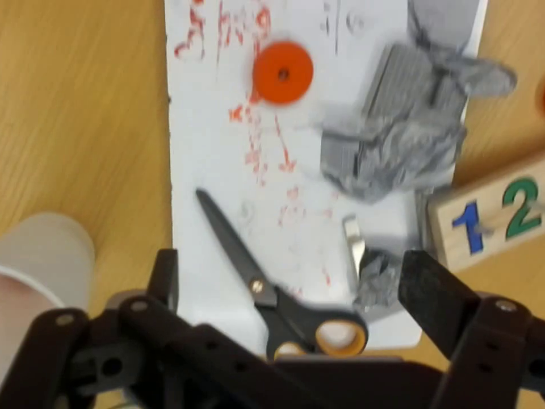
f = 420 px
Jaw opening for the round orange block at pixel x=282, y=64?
3.7 cm
